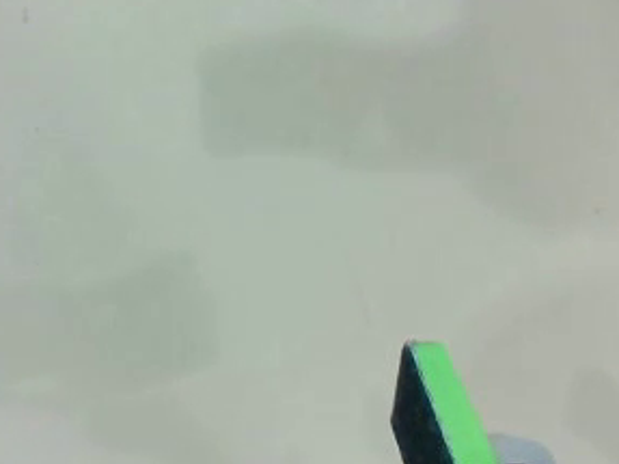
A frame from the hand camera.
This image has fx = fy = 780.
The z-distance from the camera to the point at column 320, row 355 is 0.269 m.
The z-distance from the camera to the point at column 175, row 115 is 0.239 m.
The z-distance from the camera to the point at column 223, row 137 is 0.239 m.
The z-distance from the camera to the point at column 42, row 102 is 0.245 m.
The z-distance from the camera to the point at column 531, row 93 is 0.215 m.
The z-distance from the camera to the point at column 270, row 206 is 0.247 m.
